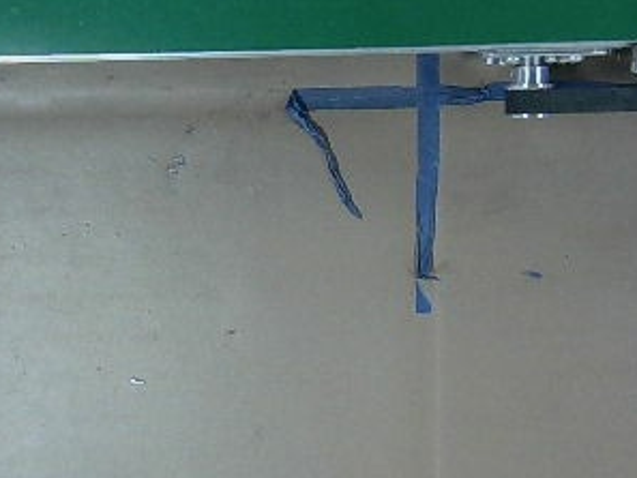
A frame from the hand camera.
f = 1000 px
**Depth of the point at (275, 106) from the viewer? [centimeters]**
46.5

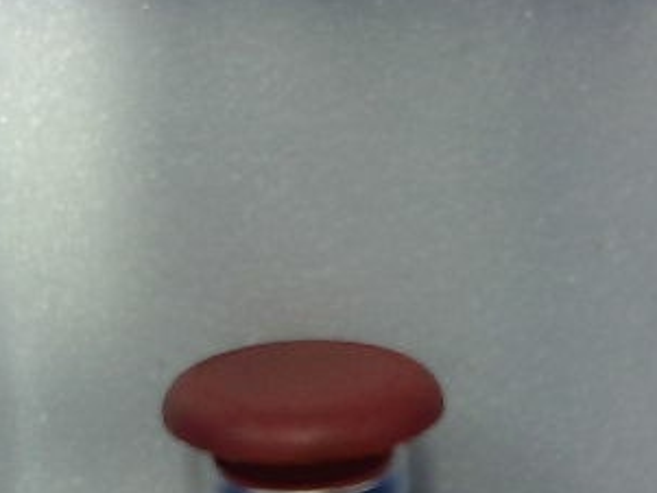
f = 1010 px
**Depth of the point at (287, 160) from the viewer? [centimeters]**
15.9

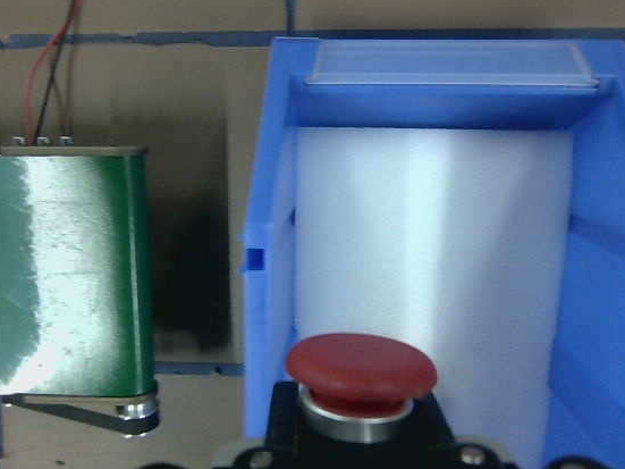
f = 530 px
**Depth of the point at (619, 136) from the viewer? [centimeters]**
27.7

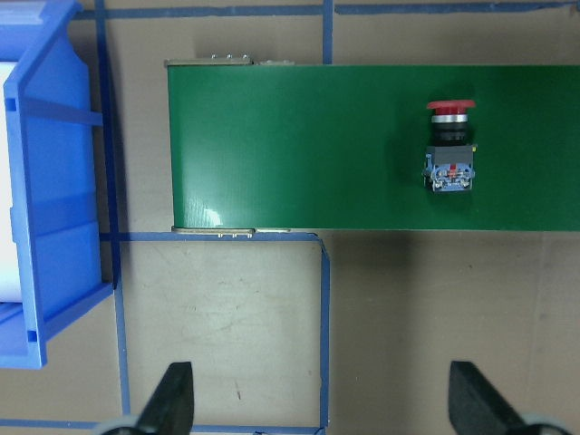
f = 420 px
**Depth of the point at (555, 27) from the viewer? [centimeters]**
42.7

